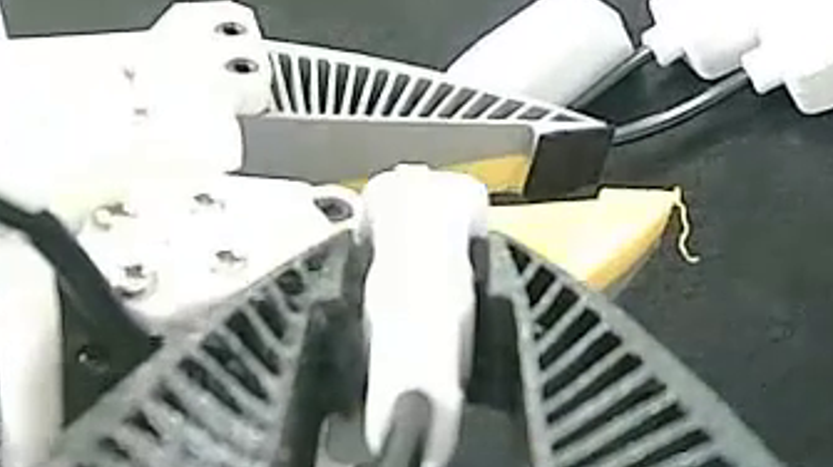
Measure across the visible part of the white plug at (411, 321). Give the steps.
Actual span: about 1.2 cm
Opposite edges: (364, 321), (473, 321)
Span in pixels = 473 - 364 = 109 px
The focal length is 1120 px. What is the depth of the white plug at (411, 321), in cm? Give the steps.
Depth = focal length * actual span / span in pixels = 1120 * 1.2 / 109 = 12.3 cm
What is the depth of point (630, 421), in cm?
9.6
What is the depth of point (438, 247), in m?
0.125
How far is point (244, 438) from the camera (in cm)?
9.5
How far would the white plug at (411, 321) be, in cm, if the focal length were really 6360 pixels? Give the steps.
Depth = focal length * actual span / span in pixels = 6360 * 1.2 / 109 = 70.0 cm
